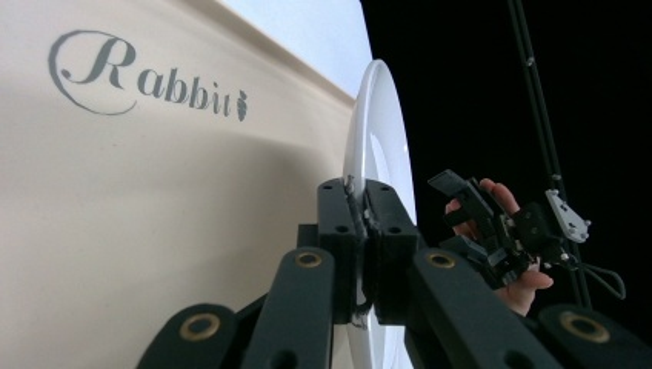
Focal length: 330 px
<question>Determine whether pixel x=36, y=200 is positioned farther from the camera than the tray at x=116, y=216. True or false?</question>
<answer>false</answer>
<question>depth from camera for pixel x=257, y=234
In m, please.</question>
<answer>about 0.186 m</answer>
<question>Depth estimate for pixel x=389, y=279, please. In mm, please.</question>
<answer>about 81 mm</answer>
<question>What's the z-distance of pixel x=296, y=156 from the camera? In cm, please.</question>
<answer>about 24.6 cm</answer>
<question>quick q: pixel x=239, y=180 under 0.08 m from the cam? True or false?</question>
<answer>false</answer>
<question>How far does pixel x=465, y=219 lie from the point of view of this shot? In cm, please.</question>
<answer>about 36.7 cm</answer>
